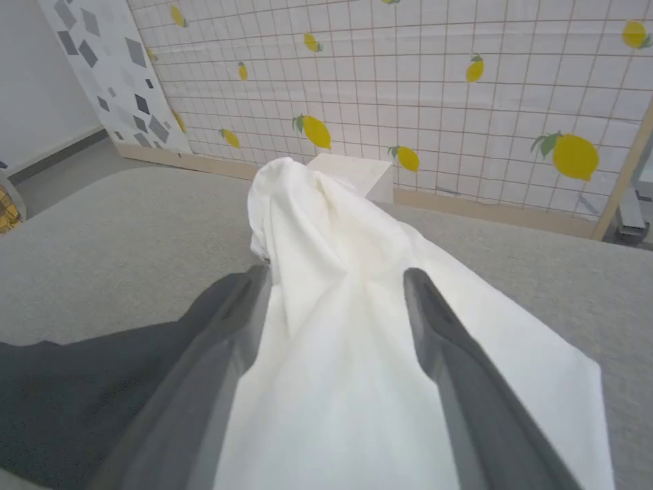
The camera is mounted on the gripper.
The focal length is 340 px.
(1) Can you tell how much farther the camera is from the spot at pixel (70, 23) than from the spot at pixel (515, 263)?
[1] 80.7cm
[2] 39.7cm
Solution: 1
(2) The spot at pixel (289, 233) and the spot at pixel (173, 49): which is further from the camera?
[1] the spot at pixel (289, 233)
[2] the spot at pixel (173, 49)
Solution: 2
(3) In this photo, does the spot at pixel (549, 290) lie less than 30cm from the point the shot was taken from?
[1] No
[2] Yes
Solution: 2
(4) Which object lies further away from the lens, the spot at pixel (593, 269) or the spot at pixel (379, 177)?
[1] the spot at pixel (379, 177)
[2] the spot at pixel (593, 269)
Solution: 1
(5) In the actual world, the spot at pixel (70, 23) is how far from the spot at pixel (515, 263)?
[1] 147.0cm
[2] 66.2cm
[3] 219.0cm
[4] 98.6cm
Solution: 1
(6) Give an estimate of the distance between the spot at pixel (549, 290) and the spot at pixel (289, 233).
[1] 28.1cm
[2] 17.0cm
Solution: 2
